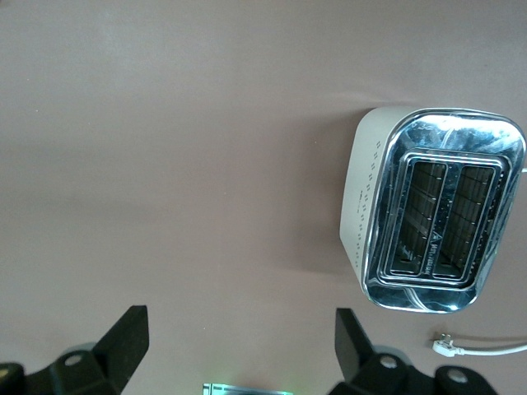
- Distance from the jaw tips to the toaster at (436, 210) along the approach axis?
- Estimated 7.8 in.
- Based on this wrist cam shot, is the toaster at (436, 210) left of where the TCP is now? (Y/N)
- N
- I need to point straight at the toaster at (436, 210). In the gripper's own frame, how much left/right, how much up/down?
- It's 8.1 in to the right and 0.9 in up in the gripper's frame.
